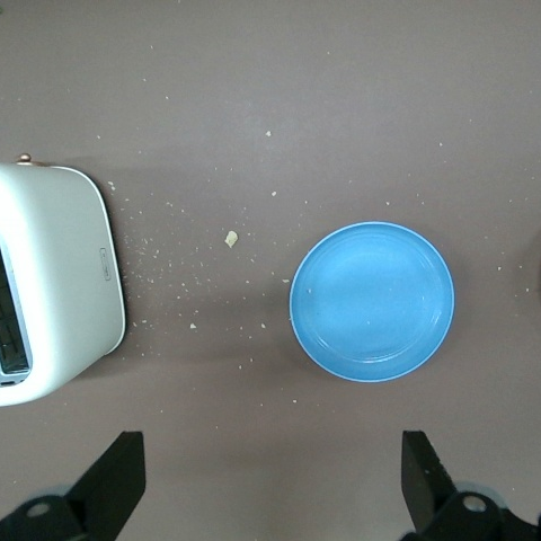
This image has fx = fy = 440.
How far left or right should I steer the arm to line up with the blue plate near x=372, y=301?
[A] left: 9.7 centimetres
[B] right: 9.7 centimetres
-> [B]
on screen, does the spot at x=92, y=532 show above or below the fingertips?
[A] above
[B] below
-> [B]
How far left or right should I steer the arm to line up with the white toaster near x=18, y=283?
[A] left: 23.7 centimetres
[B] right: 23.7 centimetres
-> [A]
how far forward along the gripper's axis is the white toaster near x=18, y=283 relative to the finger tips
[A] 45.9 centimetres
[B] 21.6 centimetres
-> [B]
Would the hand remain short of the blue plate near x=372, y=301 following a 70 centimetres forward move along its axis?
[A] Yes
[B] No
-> [B]
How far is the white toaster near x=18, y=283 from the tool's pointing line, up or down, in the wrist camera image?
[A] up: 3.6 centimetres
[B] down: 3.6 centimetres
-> [A]
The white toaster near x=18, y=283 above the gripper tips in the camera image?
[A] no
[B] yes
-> [B]
